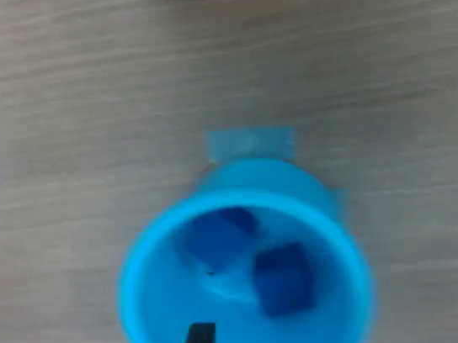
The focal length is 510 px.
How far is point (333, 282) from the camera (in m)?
0.240
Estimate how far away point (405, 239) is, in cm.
27.1
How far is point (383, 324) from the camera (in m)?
0.288
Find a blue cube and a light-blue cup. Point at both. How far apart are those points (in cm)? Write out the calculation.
Blue cube: pixel (283, 276), depth ≈ 25.0 cm
Light-blue cup: pixel (168, 294), depth ≈ 24.4 cm
Offset across the image ≈ 5.5 cm
Depth offset = 25.0 - 24.4 = 0.6 cm
Total distance = √(offset across the image² + depth offset²) = √(5.5² + 0.6²) = 5.5 cm
